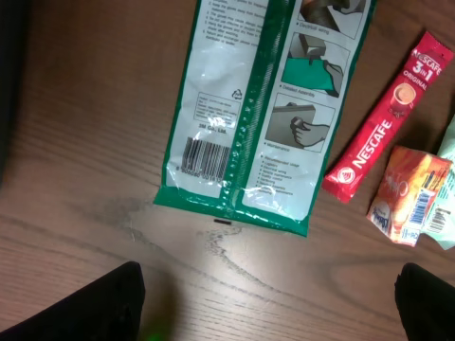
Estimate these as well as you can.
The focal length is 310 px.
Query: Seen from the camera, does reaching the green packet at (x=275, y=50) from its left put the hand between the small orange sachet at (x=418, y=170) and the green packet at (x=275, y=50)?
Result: no
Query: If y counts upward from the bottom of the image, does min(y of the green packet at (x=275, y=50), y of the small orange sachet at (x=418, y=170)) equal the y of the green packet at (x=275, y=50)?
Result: no
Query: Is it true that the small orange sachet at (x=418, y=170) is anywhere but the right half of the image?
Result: no
